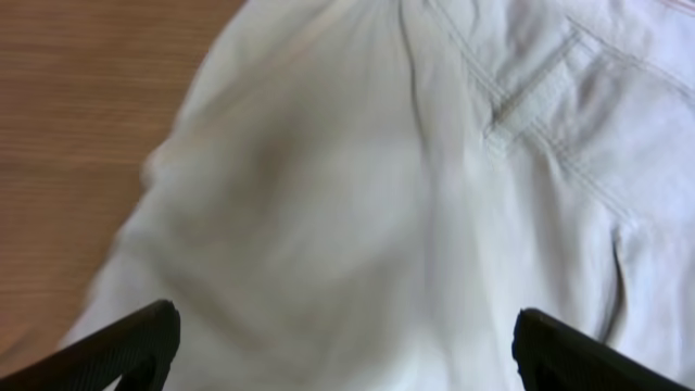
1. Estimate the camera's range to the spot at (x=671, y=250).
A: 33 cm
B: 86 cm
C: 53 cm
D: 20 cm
D
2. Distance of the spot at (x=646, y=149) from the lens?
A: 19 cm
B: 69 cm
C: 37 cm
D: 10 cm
A
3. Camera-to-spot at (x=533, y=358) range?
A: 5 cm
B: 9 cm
B
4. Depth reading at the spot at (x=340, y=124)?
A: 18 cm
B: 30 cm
A
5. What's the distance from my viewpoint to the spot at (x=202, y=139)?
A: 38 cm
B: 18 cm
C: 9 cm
B
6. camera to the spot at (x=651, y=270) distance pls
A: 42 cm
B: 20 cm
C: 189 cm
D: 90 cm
B
